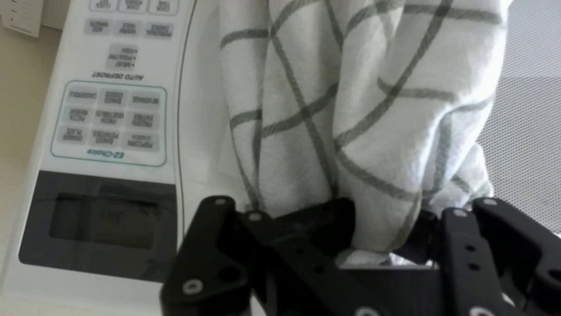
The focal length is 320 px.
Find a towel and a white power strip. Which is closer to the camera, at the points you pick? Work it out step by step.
Towel: pixel (361, 77), depth ≈ 12.2 cm
White power strip: pixel (18, 19), depth ≈ 43.6 cm
Compare the depths: 12.2 < 43.6
Closer to the camera: towel
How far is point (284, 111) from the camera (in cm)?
13.5
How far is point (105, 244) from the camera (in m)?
0.16
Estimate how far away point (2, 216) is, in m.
0.47
